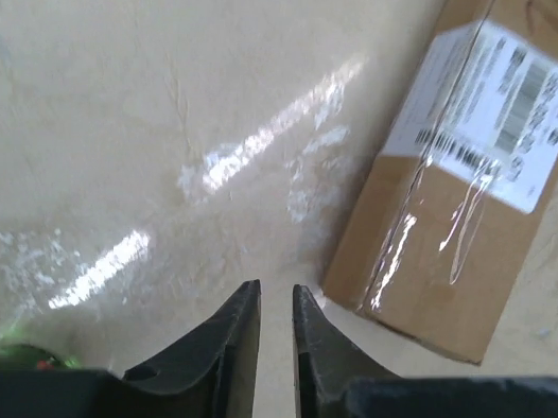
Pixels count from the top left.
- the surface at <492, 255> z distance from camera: 0.199 m
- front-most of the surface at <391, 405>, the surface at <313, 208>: the surface at <391, 405>
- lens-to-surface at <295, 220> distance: 0.259 m
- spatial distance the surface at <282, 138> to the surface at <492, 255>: 0.136 m
